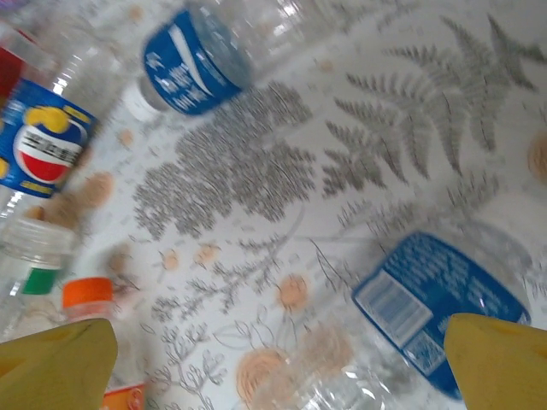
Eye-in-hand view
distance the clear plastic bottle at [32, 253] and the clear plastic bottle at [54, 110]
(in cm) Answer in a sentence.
Going straight from the clear plastic bottle at [32, 253] to the clear plastic bottle at [54, 110] covers 10.5 centimetres.
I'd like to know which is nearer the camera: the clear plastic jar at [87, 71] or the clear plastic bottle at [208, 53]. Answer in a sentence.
Comparing the clear plastic jar at [87, 71] and the clear plastic bottle at [208, 53], the smaller distance from the camera belongs to the clear plastic bottle.
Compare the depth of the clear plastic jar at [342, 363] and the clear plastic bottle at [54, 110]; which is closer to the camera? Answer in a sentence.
Between the clear plastic bottle at [54, 110] and the clear plastic jar at [342, 363], the nearer to the camera turns out to be the clear plastic jar.
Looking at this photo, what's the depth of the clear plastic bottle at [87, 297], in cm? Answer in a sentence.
The distance from the camera to the clear plastic bottle at [87, 297] comes out to 21.4 centimetres.
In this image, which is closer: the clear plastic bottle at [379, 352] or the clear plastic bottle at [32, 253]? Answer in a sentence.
Depth-wise, of the clear plastic bottle at [379, 352] and the clear plastic bottle at [32, 253], the nearer is the clear plastic bottle at [379, 352].
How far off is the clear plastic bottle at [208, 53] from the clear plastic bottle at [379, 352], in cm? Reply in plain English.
Straight-line distance, the clear plastic bottle at [379, 352] to the clear plastic bottle at [208, 53]: 20.6 centimetres.
